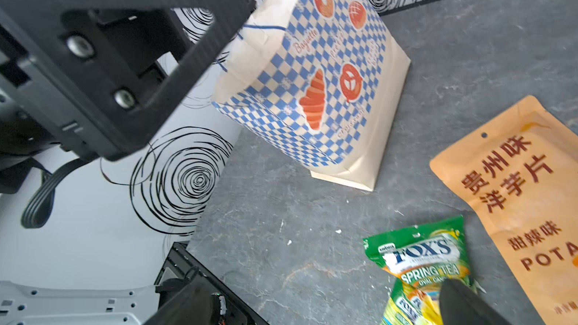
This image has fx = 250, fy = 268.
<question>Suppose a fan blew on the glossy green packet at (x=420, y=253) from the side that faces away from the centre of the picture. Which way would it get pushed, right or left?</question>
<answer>left</answer>
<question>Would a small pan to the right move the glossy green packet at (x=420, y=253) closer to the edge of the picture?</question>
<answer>no</answer>
